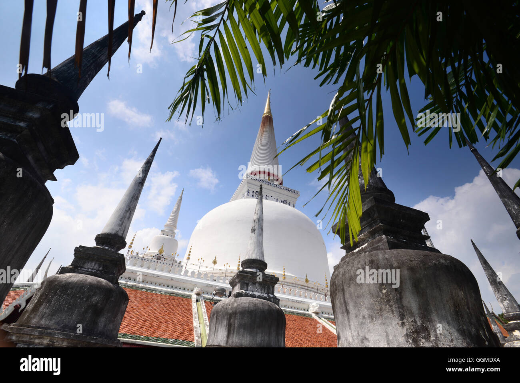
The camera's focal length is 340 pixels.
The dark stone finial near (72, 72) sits 14.4 feet from the camera.
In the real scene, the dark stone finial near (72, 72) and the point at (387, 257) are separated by 15.0 feet, point to point.
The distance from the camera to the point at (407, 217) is 15.3 feet.
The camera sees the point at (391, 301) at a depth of 12.7 feet.
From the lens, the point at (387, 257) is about 13.1 feet away.
